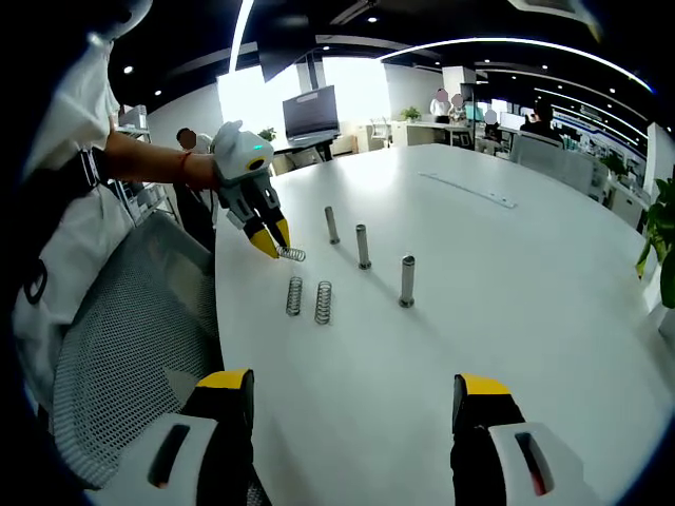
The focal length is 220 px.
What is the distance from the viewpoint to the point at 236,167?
23.1 cm

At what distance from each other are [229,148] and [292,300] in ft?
0.673

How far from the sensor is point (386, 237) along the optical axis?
1.106 ft

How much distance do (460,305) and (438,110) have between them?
196.55 inches

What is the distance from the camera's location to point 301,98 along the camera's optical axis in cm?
83.5

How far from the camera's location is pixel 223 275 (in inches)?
12.46

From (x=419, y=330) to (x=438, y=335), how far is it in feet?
0.065

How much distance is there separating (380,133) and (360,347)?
15.734 feet

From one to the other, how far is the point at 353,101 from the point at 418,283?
5.015 m

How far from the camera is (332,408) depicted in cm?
15.5

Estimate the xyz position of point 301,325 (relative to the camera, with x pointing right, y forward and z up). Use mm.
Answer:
(-50, 228, -60)

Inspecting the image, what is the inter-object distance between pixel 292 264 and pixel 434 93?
6.392 metres

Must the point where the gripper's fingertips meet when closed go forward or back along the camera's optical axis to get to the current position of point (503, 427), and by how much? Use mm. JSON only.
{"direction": "back", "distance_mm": 57}

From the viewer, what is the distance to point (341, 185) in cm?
57.1

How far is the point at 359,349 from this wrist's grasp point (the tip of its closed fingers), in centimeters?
7.3

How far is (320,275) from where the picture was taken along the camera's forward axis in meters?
0.288

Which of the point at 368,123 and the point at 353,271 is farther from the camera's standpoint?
the point at 368,123

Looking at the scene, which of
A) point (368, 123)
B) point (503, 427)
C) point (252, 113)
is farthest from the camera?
point (368, 123)

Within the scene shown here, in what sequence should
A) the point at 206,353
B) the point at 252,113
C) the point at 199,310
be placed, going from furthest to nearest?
the point at 252,113
the point at 199,310
the point at 206,353

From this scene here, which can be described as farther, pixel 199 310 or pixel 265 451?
pixel 199 310

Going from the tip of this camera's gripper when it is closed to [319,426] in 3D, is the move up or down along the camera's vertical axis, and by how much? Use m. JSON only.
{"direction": "down", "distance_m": 0.063}

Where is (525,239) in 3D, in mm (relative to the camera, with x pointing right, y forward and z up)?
(302, 291, 49)

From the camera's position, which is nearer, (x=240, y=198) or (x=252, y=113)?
(x=240, y=198)

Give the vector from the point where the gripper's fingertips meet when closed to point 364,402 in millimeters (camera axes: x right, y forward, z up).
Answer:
(9, 31, -46)

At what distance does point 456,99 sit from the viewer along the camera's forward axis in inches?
116.96

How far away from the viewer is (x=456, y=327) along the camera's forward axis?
19.8 centimetres

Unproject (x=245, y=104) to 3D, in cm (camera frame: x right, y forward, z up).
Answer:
(-186.9, 290.7, 296.3)
